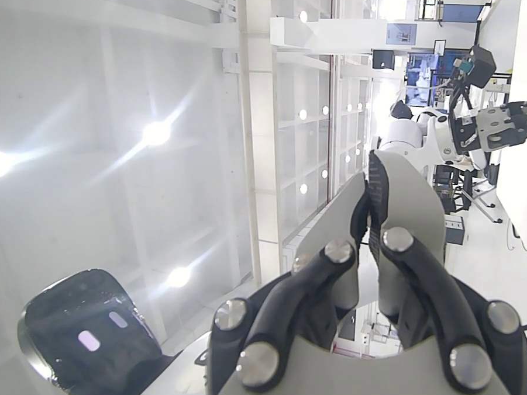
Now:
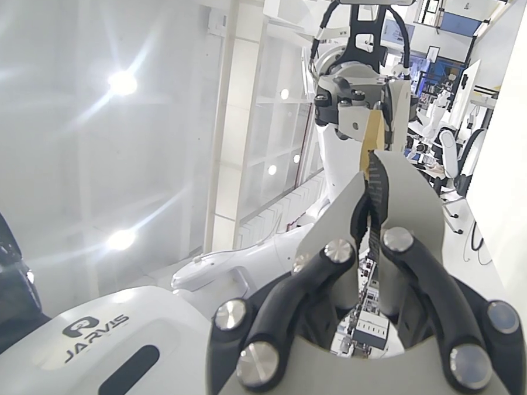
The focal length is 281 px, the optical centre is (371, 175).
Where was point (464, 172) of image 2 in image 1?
[493, 161]
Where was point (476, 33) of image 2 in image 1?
[480, 17]
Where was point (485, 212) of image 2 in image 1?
[515, 202]
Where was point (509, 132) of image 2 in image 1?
hidden
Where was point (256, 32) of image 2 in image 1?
[267, 62]
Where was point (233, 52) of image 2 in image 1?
[249, 85]
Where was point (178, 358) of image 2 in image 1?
hidden
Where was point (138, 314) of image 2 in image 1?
hidden
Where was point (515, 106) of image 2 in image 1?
hidden
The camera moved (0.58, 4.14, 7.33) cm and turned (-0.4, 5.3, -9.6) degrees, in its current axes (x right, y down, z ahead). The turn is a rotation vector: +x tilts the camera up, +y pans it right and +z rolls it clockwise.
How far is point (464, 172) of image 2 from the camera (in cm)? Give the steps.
Same point in image 1: (493, 161)
Lens distortion: small
Without the rotation = (493, 161) rotated by (0.4, -5.3, 9.6) degrees = (464, 177)
Shift in y = 177 - 172 = 5 px, too small to triangulate
Depth by eye ~ 267.2 cm
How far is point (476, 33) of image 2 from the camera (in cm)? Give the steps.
Same point in image 1: (480, 17)
Lens distortion: small
Without the rotation = (480, 17) rotated by (0.4, -5.3, 9.6) degrees = (475, 38)
Shift in y = 38 - 33 = 5 px, too small to triangulate
Depth by eye ~ 521.3 cm
